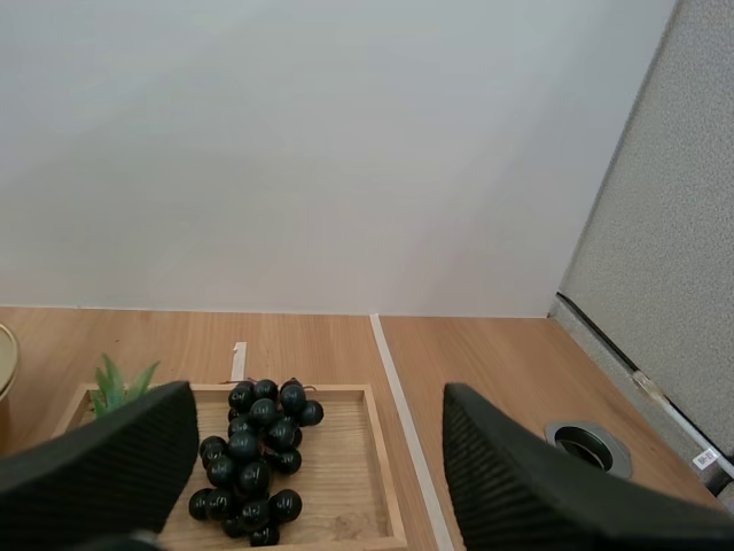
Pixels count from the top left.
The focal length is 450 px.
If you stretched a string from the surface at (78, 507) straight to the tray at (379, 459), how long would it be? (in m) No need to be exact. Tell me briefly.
approx 0.32 meters
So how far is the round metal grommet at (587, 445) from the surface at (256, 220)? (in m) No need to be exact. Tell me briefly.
Roughly 0.42 meters.
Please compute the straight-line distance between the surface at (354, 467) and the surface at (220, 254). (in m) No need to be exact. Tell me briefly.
approx 0.28 meters
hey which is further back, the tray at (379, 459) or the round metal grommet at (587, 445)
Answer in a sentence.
The farther one is the round metal grommet.
